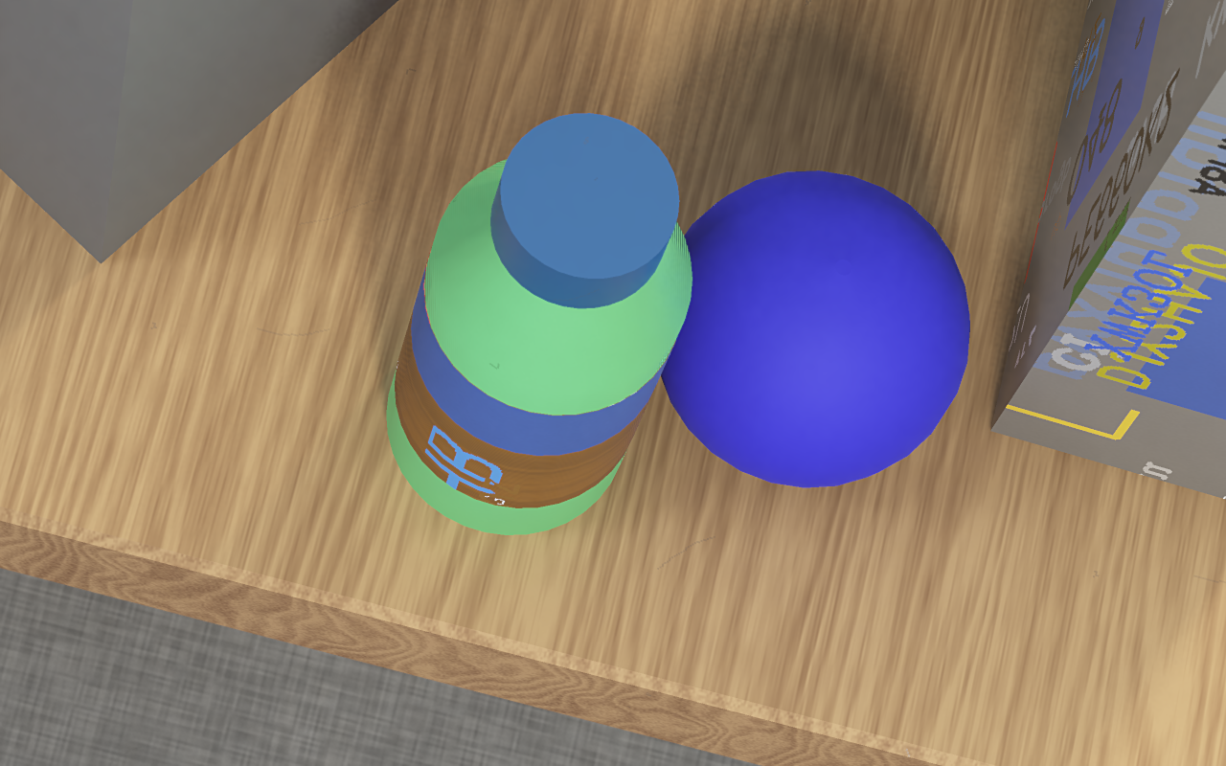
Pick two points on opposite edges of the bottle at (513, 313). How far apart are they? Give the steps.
Actual span ≈ 4.5 cm
Edges: (420, 284), (666, 362)
Span in pixels = √((666 - 420)² + (362 - 284)²) = 258 px
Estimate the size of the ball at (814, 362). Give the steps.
Actual span ≈ 5.7 cm
Edges: (794, 485), (846, 175)
Span in pixels = √((846 - 794)² + (485 - 175)²) = 314 px
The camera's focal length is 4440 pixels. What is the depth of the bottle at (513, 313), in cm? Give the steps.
Depth = focal length × actual span / span in pixels = 4440 × 4.5 / 258 = 77.4 cm
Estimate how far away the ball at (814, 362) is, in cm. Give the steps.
Depth = focal length × actual span / span in pixels = 4440 × 5.7 / 314 = 80.6 cm
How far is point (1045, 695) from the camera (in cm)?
82.8
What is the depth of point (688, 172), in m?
0.856
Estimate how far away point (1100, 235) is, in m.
0.779
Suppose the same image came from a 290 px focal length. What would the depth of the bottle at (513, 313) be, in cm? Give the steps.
Depth = focal length × actual span / span in pixels = 290 × 4.5 / 258 = 5.1 cm
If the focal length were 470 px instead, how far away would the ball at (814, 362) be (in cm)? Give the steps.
Depth = focal length × actual span / span in pixels = 470 × 5.7 / 314 = 8.5 cm
